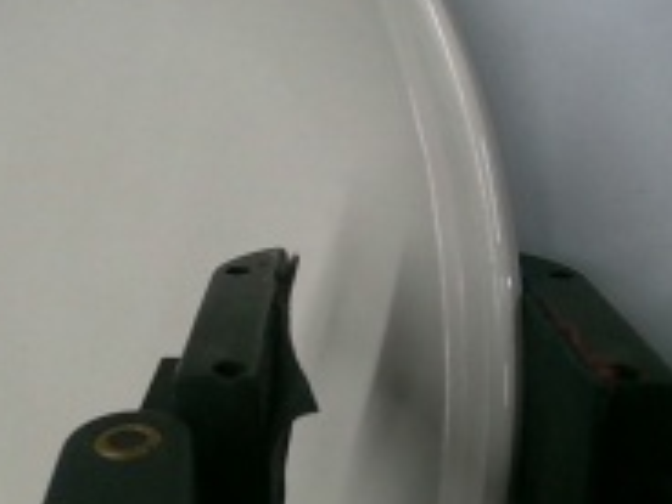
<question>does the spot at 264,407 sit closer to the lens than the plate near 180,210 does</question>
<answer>yes</answer>
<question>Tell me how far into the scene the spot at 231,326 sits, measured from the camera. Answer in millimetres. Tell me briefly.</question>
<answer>Roughly 81 mm from the viewpoint.</answer>
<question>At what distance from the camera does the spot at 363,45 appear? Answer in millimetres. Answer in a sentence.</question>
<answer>It's 103 mm away.</answer>
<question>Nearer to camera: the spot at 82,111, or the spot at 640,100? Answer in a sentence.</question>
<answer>That's the spot at 640,100.</answer>
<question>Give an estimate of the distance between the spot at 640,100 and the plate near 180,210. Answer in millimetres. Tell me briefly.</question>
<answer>Roughly 82 mm in a straight line.</answer>
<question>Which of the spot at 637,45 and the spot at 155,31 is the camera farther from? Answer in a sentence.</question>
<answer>I'd go with the spot at 155,31.</answer>
